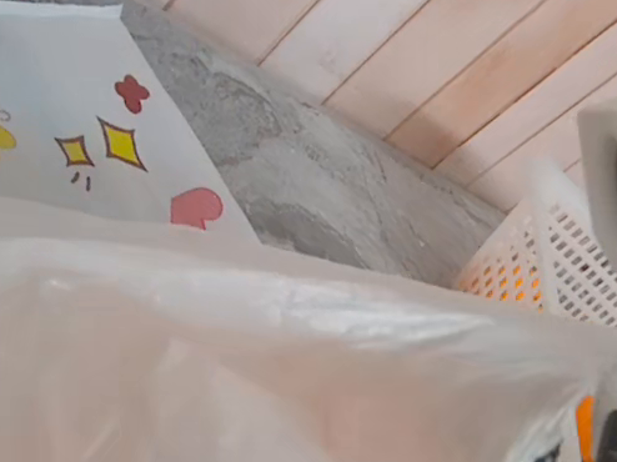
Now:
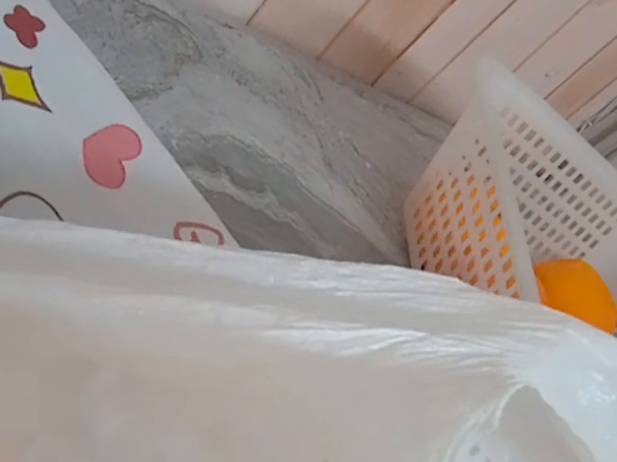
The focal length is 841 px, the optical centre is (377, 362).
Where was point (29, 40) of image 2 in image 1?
[134, 106]
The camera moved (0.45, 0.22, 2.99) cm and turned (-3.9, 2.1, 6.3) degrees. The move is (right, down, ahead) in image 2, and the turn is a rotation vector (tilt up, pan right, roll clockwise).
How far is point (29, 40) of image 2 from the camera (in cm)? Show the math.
Match in image 1: (134, 106)
Lens distortion: small, but non-square pixels can throw off triangulation
Depth: about 37.5 cm
